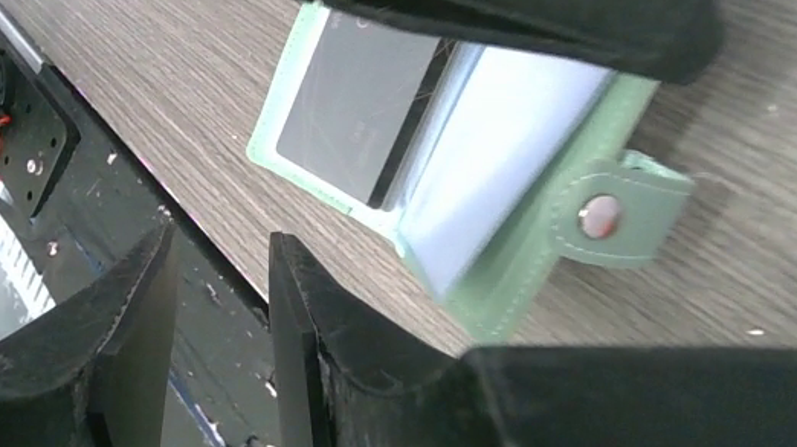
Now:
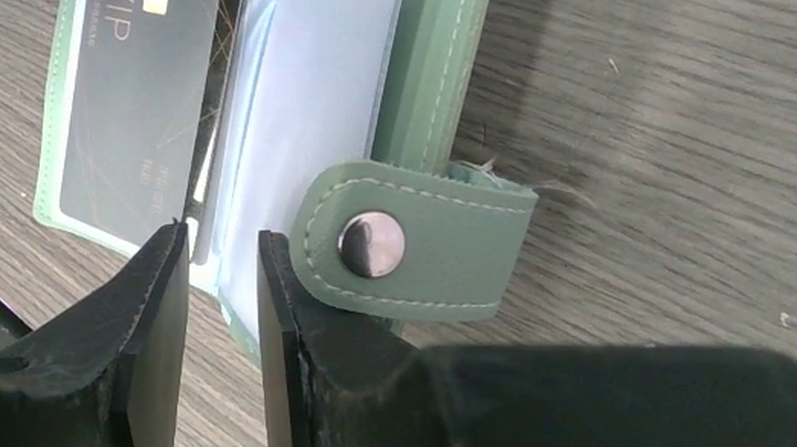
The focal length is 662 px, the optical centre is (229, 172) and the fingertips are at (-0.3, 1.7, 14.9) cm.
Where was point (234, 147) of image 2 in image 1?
[437, 126]
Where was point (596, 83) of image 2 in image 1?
[754, 122]
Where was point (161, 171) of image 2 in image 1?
[371, 133]
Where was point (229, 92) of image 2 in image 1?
[444, 82]
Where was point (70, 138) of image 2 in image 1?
[298, 98]
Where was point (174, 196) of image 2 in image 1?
[378, 154]
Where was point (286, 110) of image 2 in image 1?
[499, 99]
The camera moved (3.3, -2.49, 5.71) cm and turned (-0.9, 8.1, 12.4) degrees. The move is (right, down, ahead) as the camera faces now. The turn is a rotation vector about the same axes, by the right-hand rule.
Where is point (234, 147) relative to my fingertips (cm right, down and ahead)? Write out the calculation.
Same point in image 1: (437, 126)
Lens distortion: small
With the camera's turn undone = (437, 126) rotated by (0.9, -8.1, -12.4) degrees = (324, 85)
Disparity in x = 324 - 234 = 90 px
Pixels from centre = 324 - 229 = 95 px
Depth = (focal length * move right - pixels from centre * move ahead) / disparity = (662 * 3.3 - 95 * 5.71) / 90 = (2184.6 - 542.45) / 90 = 1642.15 / 90 = 18.2 cm
Right of the camera = (x - centre x) * depth / focal length = (234 - 229) * 18.2 / 662 = 0.1 cm
Down from the camera = (y - centre y) * depth / focal length = (147 - 172) * 18.2 / 662 = -0.7 cm
From the fingertips = (right, down, depth) - fingertips = (0.1, -0.7, 18.2) - (-0.3, 1.7, 14.9) = (0.4, -2.4, 3.3) cm
Between the fingers? no
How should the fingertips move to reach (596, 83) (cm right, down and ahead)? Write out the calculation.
Same point in image 1: (754, 122)
Lens distortion: small
With the camera's turn undone = (754, 122) rotated by (0.9, -8.1, -12.4) degrees = (597, 24)
Disparity in y = 24 - 83 = -59 px
Pixels from centre = 24 - 172 = -148 px
Depth = (focal length * move down - pixels from centre * move ahead) / disparity = (662 * (-2.49) - (-148) * 5.71) / (-59) = (-1648.38 - (-845.08)) / (-59) = -803.3 / (-59) = 13.6 cm
Right of the camera = (x - centre x) * depth / focal length = (596 - 229) * 13.6 / 662 = 7.5 cm
Down from the camera = (y - centre y) * depth / focal length = (83 - 172) * 13.6 / 662 = -1.8 cm
From the fingertips = (right, down, depth) - fingertips = (7.5, -1.8, 13.6) - (-0.3, 1.7, 14.9) = (7.8, -3.5, -1.3) cm
Between the fingers? no
